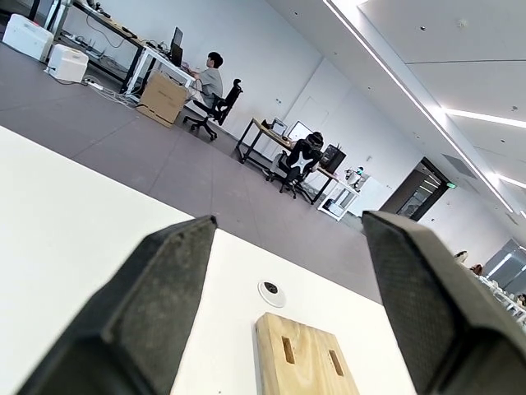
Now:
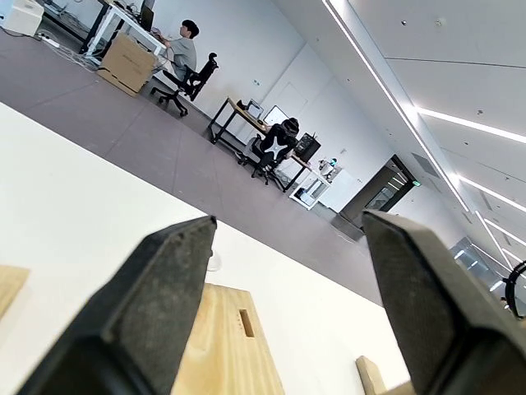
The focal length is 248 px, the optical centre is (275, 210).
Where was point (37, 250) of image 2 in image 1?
hidden
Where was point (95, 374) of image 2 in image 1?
on the gripper
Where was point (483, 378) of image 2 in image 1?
on the gripper
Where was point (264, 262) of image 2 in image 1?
[315, 288]
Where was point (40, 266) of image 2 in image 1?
hidden
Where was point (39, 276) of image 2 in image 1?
hidden
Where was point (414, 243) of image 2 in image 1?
on the gripper
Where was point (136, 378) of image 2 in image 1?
on the gripper
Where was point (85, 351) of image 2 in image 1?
on the gripper
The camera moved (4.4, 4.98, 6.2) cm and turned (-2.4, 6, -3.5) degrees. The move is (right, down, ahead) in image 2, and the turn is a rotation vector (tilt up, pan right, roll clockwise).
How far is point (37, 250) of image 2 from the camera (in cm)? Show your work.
Same point in image 1: hidden, so can't triangulate
Estimated depth ≈ 22.8 cm
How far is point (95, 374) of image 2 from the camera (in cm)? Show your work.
Same point in image 1: it moves with the camera, so can't triangulate
Estimated depth ≈ 4.5 cm
